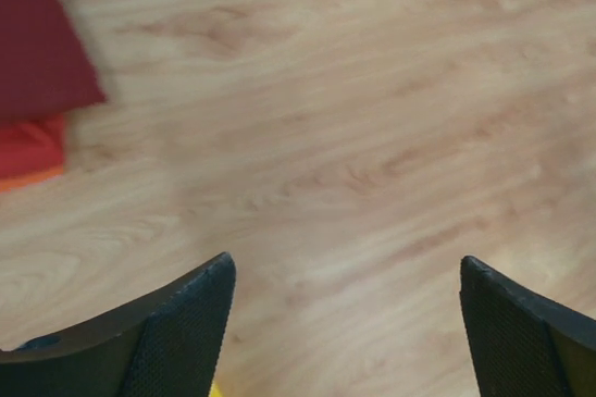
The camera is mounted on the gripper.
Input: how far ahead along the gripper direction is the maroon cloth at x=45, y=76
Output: approx. 7.6 inches
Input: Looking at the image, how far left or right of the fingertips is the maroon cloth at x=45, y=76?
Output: left 8.8 inches
